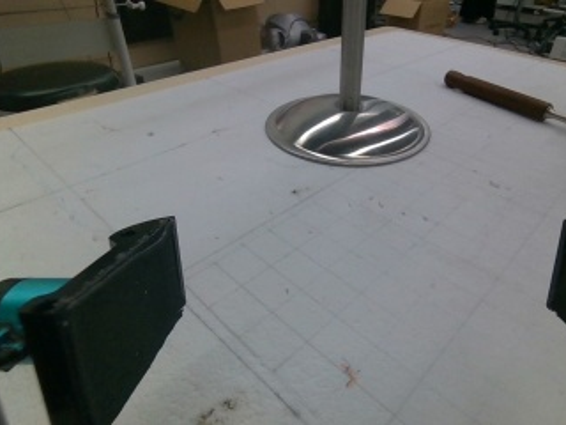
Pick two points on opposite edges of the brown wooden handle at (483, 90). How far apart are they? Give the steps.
True size: about 12.6 cm
Endpoints: (444, 77), (546, 113)
Size in pixels = sqrt((546 - 444)^2 + (113 - 77)^2) = 108 px
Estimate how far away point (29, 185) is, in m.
0.262
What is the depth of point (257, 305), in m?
0.187
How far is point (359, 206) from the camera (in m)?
0.257
